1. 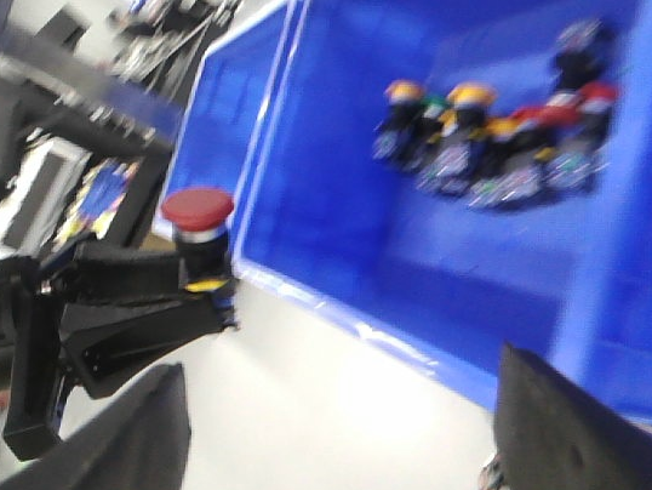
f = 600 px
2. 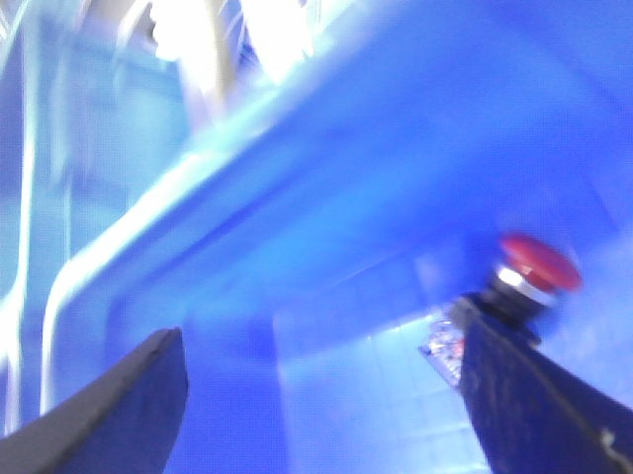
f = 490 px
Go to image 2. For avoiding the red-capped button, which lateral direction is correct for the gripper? left
